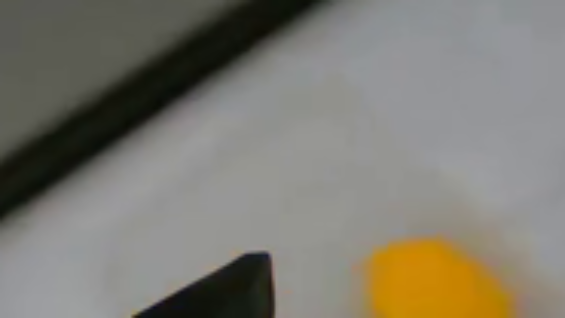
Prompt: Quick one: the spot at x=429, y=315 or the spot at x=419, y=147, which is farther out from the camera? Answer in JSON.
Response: {"value": "spot at x=419, y=147"}

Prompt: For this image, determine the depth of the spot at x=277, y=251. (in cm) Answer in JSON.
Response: {"value_cm": 31.2}

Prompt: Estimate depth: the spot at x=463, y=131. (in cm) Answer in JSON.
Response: {"value_cm": 31.6}

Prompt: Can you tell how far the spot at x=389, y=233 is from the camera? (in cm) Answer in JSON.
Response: {"value_cm": 30.4}

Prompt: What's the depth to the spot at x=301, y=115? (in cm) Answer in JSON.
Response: {"value_cm": 33.7}

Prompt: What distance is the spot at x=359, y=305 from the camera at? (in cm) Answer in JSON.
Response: {"value_cm": 29.4}

